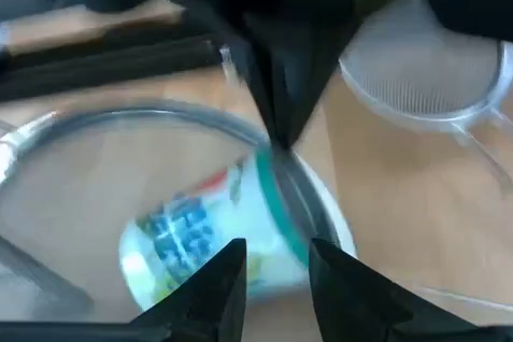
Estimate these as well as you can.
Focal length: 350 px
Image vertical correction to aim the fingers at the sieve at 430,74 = Up.
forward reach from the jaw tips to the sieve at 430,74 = 0.145 meters.
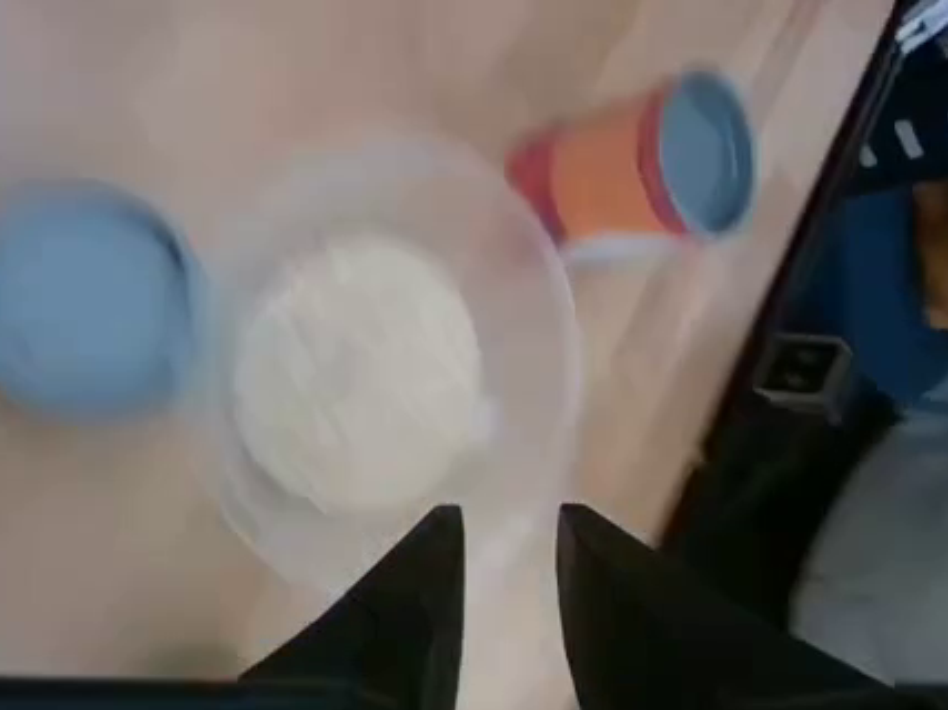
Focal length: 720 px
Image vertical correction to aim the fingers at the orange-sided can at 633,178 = Up.
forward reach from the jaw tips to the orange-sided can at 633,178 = 0.190 meters.
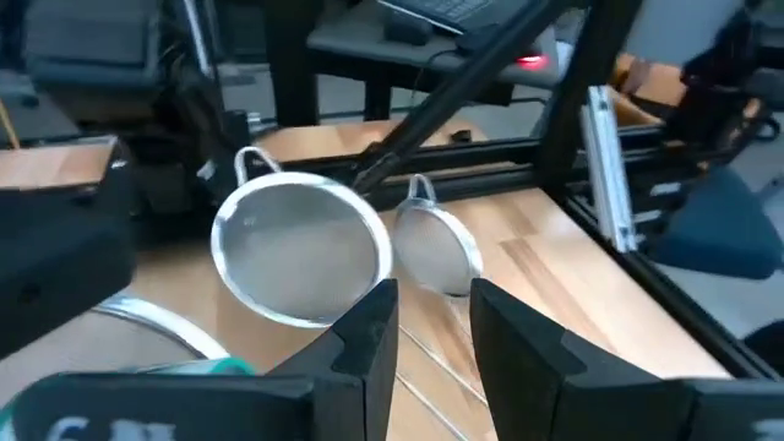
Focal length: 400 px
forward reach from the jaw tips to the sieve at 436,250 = 0.174 meters.
